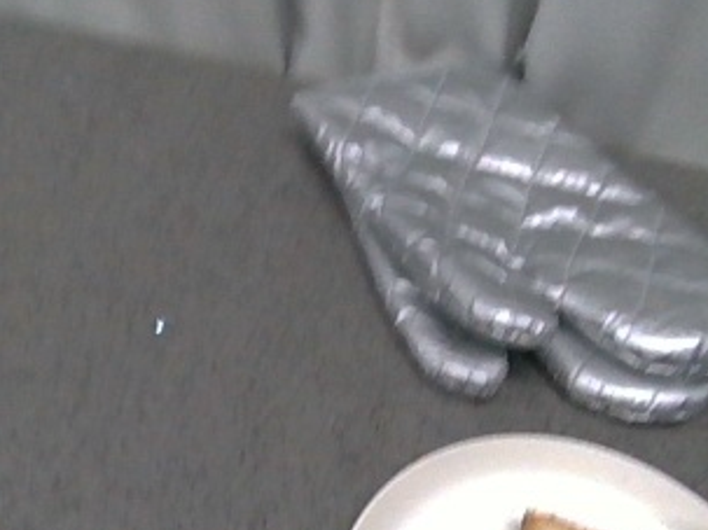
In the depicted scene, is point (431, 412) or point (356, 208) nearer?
point (431, 412)

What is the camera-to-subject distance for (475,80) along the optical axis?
0.60 m

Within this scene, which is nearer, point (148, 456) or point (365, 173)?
point (148, 456)

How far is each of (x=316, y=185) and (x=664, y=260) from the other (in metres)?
0.20

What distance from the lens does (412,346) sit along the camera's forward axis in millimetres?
458

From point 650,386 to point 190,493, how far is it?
0.728 feet

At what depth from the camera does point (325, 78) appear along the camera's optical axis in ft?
2.16

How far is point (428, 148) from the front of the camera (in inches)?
21.70

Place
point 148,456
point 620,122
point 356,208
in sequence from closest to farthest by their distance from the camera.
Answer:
point 148,456
point 356,208
point 620,122

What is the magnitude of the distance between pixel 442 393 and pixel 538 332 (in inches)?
2.23

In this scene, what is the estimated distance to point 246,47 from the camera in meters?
0.65

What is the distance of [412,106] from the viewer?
1.875 ft

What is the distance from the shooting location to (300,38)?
646 millimetres

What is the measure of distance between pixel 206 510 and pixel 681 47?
41.4cm

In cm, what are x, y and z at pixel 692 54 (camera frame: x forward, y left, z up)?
(60.3, -20.6, 12.6)

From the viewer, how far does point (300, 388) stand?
438mm

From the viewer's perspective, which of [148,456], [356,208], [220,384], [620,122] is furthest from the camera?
[620,122]

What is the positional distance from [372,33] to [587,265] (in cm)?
24.2

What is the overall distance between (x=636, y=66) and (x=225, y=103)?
0.844ft

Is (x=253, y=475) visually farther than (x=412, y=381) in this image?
No

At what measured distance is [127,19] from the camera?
655mm

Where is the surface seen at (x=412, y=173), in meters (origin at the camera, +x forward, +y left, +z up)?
(0.526, -0.031, 0.048)

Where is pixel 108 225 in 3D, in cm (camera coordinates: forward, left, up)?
(50.8, 13.4, 2.1)
